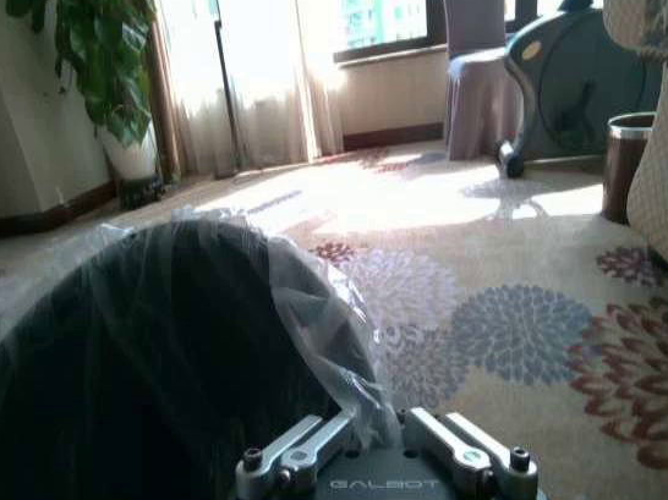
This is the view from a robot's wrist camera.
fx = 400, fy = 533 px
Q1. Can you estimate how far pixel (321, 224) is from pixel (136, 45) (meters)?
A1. 1.5 m

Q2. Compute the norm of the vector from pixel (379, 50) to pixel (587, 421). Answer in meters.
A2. 2.6 m

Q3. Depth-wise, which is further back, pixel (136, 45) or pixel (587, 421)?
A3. pixel (136, 45)

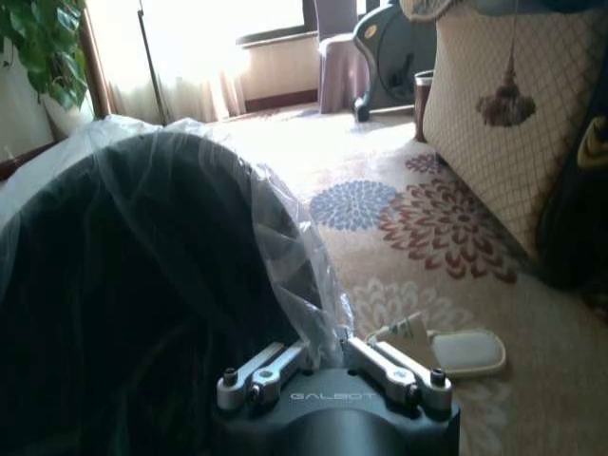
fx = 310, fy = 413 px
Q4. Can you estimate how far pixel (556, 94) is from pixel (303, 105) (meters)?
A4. 2.5 m

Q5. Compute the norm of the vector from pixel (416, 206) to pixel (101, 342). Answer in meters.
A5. 1.1 m

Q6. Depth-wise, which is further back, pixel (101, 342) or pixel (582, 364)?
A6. pixel (582, 364)

